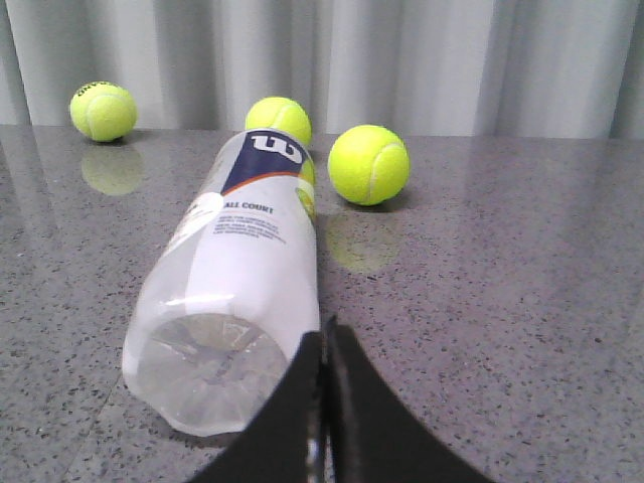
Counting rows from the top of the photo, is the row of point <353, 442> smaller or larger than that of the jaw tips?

larger

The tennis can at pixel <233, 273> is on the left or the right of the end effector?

left

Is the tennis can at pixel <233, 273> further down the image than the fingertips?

no

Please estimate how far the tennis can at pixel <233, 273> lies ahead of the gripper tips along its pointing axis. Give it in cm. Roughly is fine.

approx. 7 centimeters

